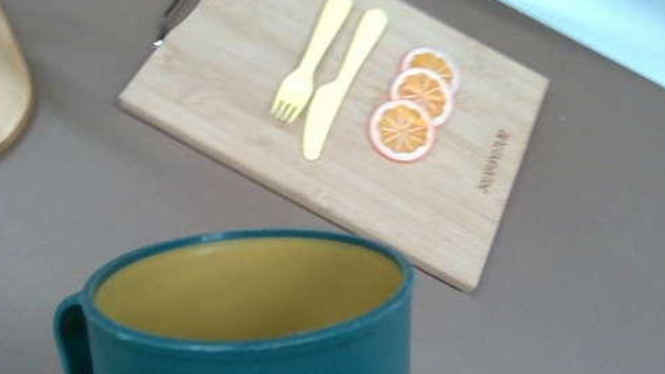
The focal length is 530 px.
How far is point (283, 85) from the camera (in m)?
0.453
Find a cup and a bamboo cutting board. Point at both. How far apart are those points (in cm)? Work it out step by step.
Cup: at (244, 356), depth ~ 9.7 cm
Bamboo cutting board: at (204, 89), depth ~ 44.4 cm
Gap across the image ~ 15.0 cm
Depth gap = 44.4 - 9.7 = 34.7 cm
Total distance = sqrt(gap across the image**2 + depth gap**2) = sqrt(15.0**2 + 34.7**2) = 37.8 cm
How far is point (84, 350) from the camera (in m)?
0.149
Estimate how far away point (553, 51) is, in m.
0.554
